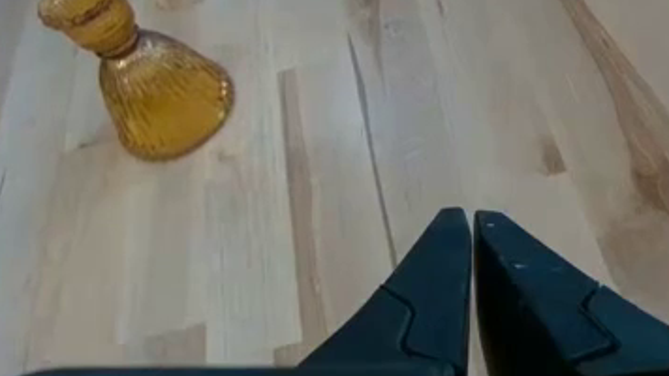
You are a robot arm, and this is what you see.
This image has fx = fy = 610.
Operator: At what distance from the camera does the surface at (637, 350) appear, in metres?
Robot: 0.059 metres
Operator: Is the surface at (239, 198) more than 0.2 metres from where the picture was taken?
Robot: Yep
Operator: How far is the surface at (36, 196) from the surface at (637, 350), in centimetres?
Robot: 35.7 centimetres
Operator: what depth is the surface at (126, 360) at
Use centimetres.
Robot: 29.2 centimetres
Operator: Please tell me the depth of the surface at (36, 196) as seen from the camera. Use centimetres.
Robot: 36.0 centimetres
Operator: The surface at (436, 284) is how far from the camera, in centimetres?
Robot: 7.6 centimetres
